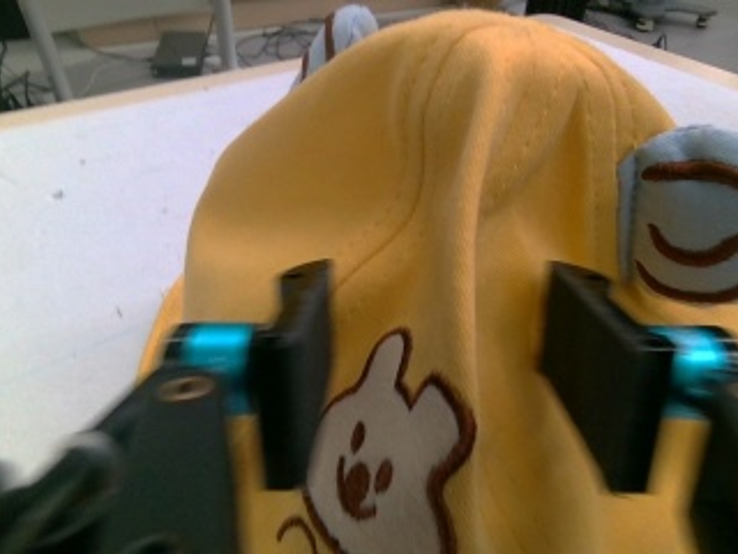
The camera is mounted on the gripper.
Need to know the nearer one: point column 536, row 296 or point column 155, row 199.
point column 536, row 296

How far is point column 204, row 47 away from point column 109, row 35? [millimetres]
452

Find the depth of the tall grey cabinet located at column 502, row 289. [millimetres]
Not in view.

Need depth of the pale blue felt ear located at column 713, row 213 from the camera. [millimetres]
110

